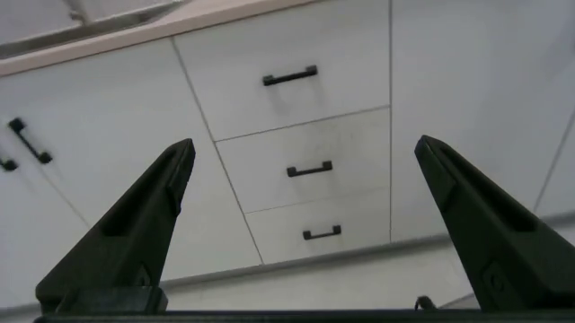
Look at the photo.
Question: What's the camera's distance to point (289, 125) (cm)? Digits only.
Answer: 60.8

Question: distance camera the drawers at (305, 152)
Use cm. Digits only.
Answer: 64.7

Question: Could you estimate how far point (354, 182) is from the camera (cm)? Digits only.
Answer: 70.3

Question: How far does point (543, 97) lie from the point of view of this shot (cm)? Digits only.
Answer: 60.4

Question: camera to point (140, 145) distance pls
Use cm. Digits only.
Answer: 61.9

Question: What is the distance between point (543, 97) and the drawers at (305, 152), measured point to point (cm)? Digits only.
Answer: 50.6

